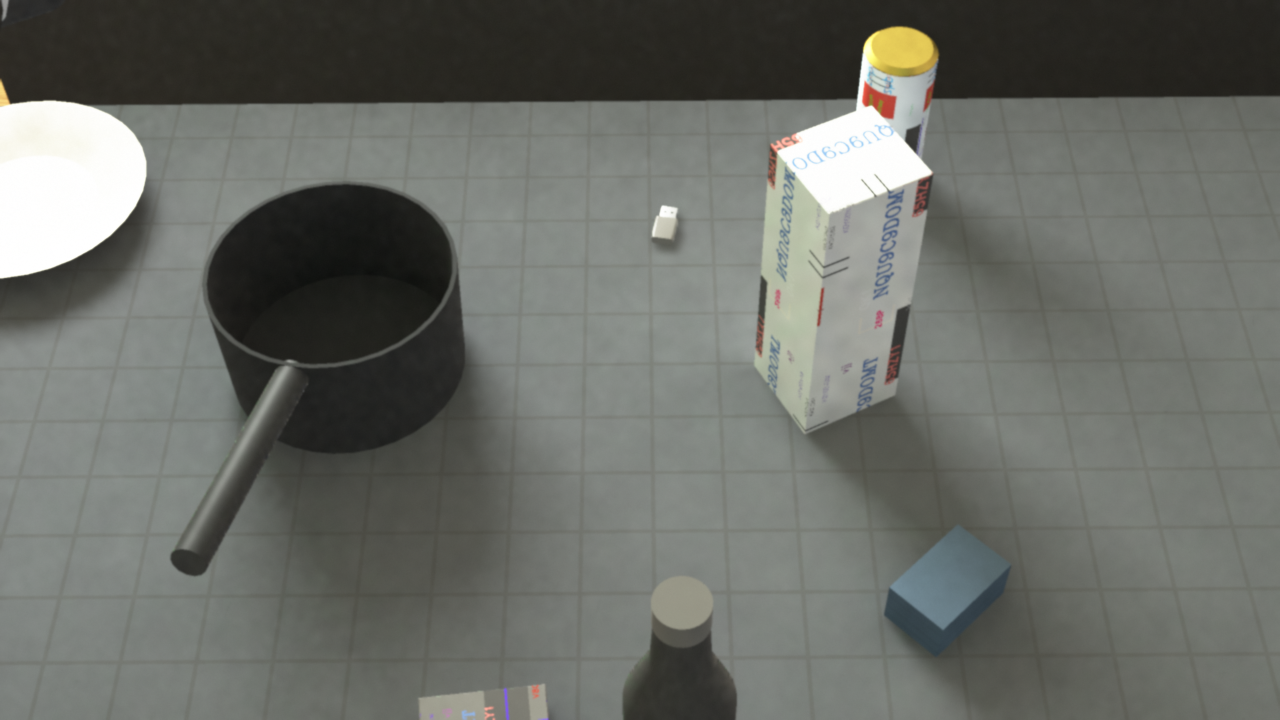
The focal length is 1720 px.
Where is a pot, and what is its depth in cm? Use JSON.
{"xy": [327, 308], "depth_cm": 125.4}
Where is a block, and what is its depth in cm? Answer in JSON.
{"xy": [946, 590], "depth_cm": 106.4}
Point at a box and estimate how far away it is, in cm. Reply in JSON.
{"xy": [838, 265], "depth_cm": 105.9}
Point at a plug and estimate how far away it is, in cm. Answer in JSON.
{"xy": [665, 226], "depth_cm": 130.0}
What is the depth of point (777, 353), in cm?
117.3
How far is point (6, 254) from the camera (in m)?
1.290
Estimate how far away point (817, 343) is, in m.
1.110
